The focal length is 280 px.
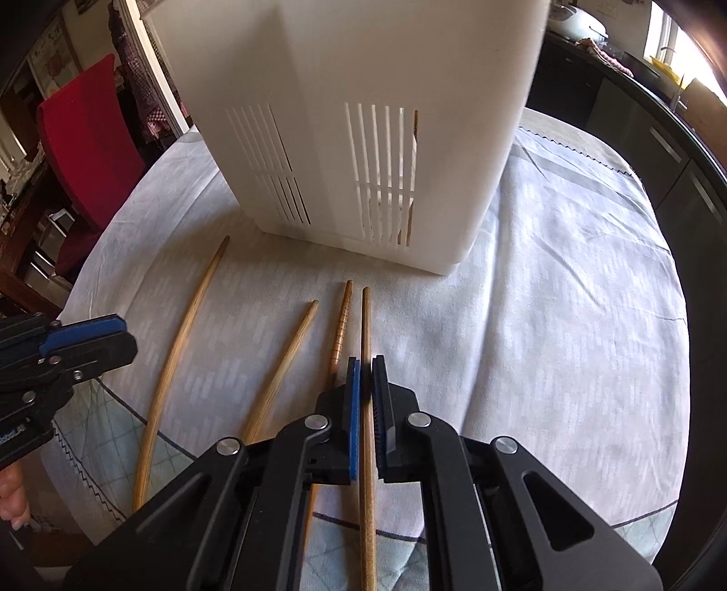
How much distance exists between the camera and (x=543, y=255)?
15.0cm

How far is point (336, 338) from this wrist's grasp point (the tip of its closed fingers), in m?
0.023

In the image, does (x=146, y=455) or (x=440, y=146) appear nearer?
(x=440, y=146)

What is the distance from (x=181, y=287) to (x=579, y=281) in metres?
0.265

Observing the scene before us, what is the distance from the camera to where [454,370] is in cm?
12.7

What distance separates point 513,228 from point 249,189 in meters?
0.163

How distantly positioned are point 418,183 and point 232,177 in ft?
0.321

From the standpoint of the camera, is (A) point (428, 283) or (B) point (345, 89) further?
(A) point (428, 283)

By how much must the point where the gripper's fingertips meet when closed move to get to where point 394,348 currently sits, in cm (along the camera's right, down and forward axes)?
(1.5, -1.3, 0.6)

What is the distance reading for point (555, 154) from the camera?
0.199m

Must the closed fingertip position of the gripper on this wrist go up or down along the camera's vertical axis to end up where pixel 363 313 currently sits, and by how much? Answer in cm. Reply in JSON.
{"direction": "up", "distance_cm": 3.0}

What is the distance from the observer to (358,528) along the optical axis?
0.322 feet

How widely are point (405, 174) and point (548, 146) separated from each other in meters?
0.235

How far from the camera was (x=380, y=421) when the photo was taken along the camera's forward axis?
78 mm

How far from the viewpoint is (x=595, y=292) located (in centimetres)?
13.6

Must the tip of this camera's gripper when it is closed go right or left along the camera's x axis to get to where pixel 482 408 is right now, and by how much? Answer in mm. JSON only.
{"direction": "right", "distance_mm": 57}

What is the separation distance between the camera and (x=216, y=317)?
15.1 cm

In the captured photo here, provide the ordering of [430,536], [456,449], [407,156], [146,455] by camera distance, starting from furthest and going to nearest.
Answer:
[146,455], [407,156], [456,449], [430,536]

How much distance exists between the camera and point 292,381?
0.132 m

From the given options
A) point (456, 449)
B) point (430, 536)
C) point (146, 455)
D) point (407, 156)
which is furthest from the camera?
point (146, 455)

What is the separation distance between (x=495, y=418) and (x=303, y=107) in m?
0.152

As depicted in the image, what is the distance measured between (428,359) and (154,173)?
35.0cm

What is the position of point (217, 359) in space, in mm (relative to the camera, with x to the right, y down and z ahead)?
(-80, 33, 139)

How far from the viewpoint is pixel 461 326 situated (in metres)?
0.136

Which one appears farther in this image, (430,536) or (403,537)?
(403,537)

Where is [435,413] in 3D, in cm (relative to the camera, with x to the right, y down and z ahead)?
(3.4, 5.2, 12.0)

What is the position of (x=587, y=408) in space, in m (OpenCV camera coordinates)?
(0.125, 0.060, 0.108)
